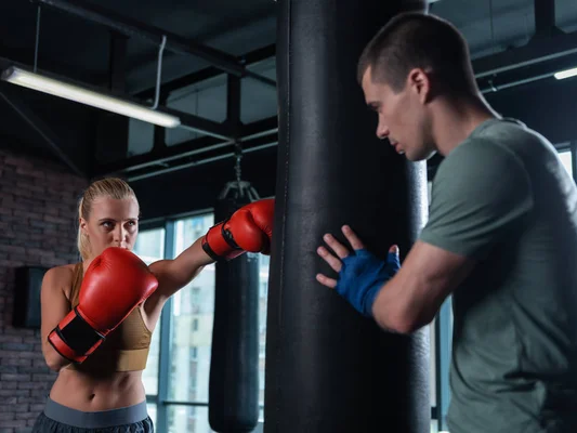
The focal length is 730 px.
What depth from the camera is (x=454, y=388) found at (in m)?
1.17

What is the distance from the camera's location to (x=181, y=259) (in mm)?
2405

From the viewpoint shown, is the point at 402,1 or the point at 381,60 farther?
the point at 402,1

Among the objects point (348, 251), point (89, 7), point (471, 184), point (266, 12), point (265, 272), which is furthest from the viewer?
point (265, 272)

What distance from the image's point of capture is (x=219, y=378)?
5395mm

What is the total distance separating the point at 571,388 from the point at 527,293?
0.51 ft

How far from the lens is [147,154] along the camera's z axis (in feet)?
22.7

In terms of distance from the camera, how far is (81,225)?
8.11 feet

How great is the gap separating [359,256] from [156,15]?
4952 millimetres

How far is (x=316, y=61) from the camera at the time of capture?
1510 mm

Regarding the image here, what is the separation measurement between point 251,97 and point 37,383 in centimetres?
345

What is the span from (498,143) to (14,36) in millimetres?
6201

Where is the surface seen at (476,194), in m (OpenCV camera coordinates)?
(0.27, -0.03, 1.06)

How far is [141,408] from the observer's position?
7.97 feet

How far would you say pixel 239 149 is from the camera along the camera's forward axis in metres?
5.98

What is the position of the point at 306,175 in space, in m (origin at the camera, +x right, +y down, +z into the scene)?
(0.04, -0.08, 1.47)

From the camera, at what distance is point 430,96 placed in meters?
1.19

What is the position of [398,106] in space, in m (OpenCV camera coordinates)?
(0.18, -0.18, 1.21)

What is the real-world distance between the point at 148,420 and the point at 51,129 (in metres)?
5.51

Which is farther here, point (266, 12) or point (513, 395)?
point (266, 12)

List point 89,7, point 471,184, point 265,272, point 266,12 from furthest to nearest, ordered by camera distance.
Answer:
point 265,272
point 266,12
point 89,7
point 471,184

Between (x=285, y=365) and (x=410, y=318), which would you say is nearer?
(x=410, y=318)

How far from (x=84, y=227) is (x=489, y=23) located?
4.07m
